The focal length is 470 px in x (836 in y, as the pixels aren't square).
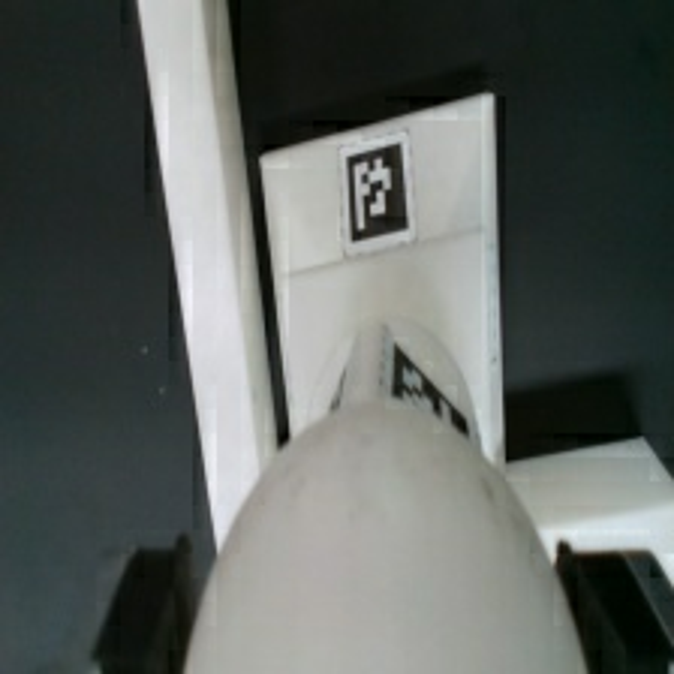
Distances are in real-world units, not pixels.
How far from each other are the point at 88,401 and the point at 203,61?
0.109 metres

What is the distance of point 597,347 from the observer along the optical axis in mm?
192

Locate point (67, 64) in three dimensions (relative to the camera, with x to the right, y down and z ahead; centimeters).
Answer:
(-10.6, -5.8, 18.5)

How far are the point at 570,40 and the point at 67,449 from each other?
22.8cm

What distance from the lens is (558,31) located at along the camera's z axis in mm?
173

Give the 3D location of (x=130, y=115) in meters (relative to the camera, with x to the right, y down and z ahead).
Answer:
(-0.083, -0.048, 0.187)

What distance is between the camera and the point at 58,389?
0.209 metres

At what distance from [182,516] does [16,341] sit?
0.270 ft

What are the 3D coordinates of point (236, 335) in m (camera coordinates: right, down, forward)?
(-0.038, 0.001, 0.171)

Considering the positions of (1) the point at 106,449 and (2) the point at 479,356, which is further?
(1) the point at 106,449

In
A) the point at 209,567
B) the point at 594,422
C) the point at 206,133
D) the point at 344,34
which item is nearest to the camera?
the point at 206,133

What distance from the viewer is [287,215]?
0.183 metres

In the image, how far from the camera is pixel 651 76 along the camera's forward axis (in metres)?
0.174

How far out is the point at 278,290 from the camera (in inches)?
7.47

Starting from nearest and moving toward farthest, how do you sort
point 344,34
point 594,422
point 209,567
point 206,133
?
point 206,133
point 344,34
point 594,422
point 209,567

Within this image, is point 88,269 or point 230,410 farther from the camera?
point 88,269

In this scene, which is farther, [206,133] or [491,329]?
[491,329]

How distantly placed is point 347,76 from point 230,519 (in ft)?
0.344

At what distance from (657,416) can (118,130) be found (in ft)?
0.745

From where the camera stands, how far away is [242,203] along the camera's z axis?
0.179 m

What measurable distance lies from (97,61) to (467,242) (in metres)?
0.147

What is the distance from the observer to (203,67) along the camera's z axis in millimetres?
154

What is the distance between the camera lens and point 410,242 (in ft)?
0.591
